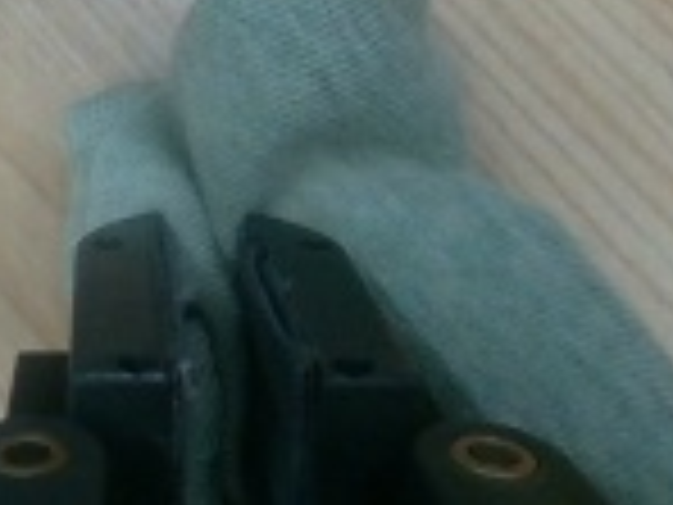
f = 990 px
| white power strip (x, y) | no white power strip in this image |
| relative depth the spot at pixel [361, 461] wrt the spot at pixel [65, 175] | -47 mm |
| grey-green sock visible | yes |
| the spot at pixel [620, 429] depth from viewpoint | 85 mm |
